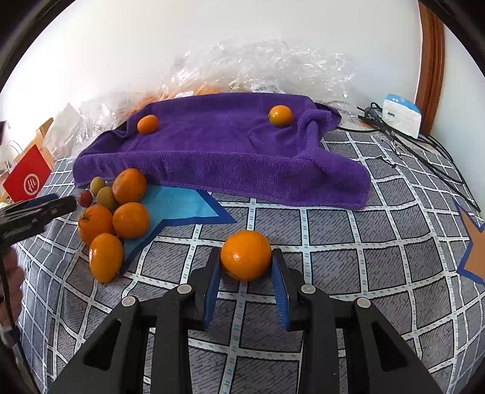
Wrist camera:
Operator: When a scanner sweeps this picture from top to bottom, does it reach the small orange fruit at 246,251 later than the large orange at 128,186?
Robot: Yes.
Operator: Under the rule 'ignore the small orange fruit at 246,251 unless it is the nearer of it and the large orange at 128,186 to the lens', is the small orange fruit at 246,251 ignored?
Robot: No.
Operator: Would `dist(the large orange at 128,186) > dist(the small orange fruit at 246,251)` evaluate to true, with dist measured from the camera?
Robot: Yes.
Operator: If a hand at the photo's centre reaches for the large orange at 128,186, does it go left or right?
Robot: Left.
Operator: Suppose a light puff of air blows the small orange fruit at 246,251 slightly toward the camera's left. Do the small orange fruit at 246,251 and the blue-and-white tissue pack end up closer together or further apart?
Robot: Further apart.
Operator: Discarding the one that sits higher in the picture, which of the small orange fruit at 246,251 or the large orange at 128,186 is kept?
Robot: The small orange fruit.
